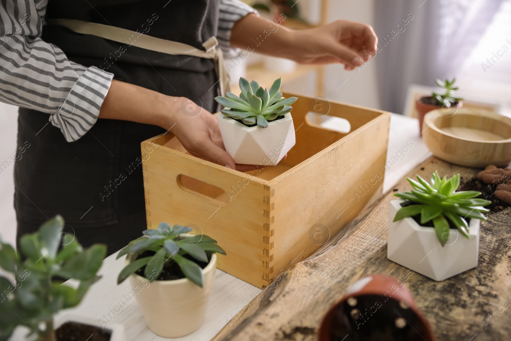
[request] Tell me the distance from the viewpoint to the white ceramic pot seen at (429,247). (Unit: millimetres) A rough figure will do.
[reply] 686 mm
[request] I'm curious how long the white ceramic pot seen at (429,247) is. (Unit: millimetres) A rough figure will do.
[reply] 106 mm
